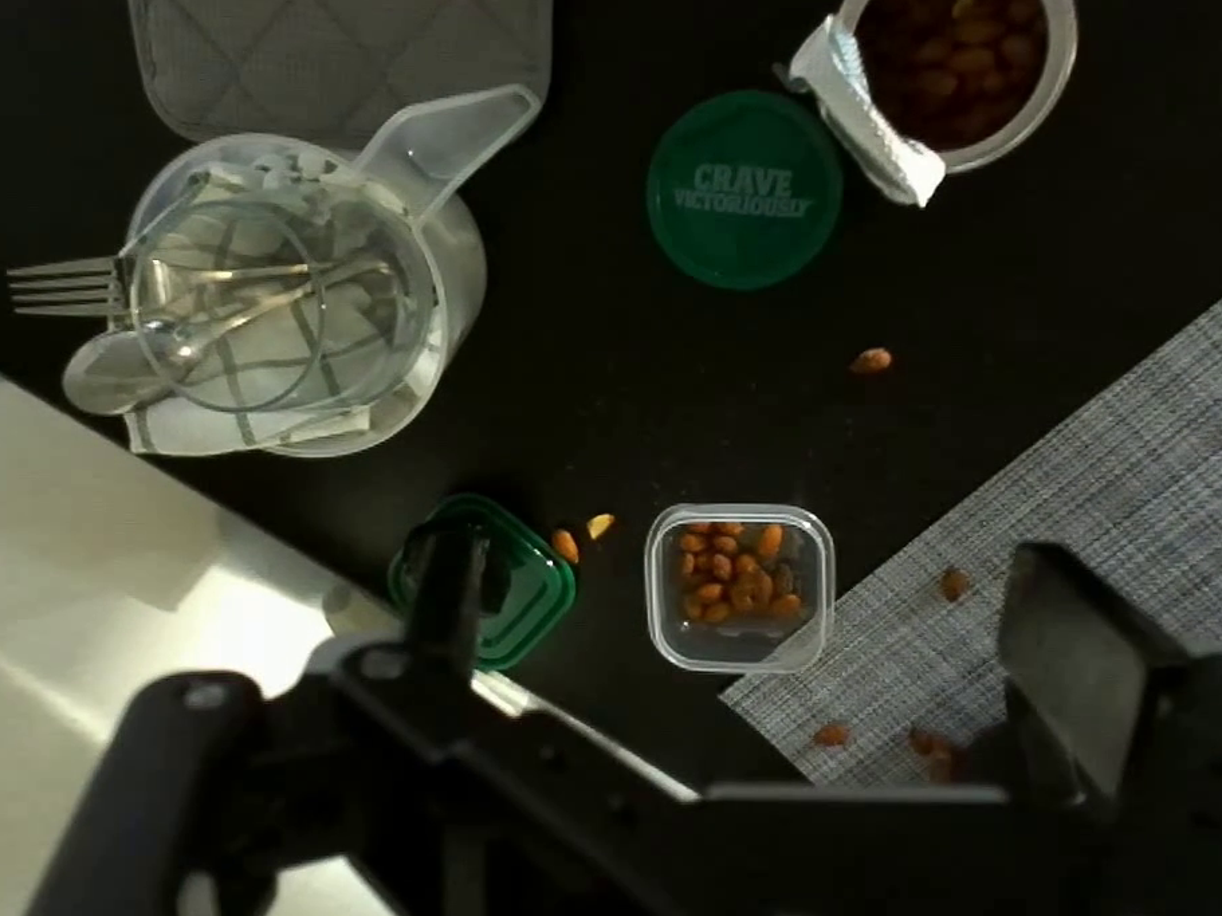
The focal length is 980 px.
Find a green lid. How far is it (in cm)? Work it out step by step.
Location: (742, 192)
Edge pixels: (744, 91), (744, 289)
Span in the image = 289 - 91 = 198 px
True span ≈ 8.7 cm
Distance = focal length · true span / span in the image = 980 · 8.7 / 198 = 43.1 cm
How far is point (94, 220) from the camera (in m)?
0.531
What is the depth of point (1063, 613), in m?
0.141
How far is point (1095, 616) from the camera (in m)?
0.133
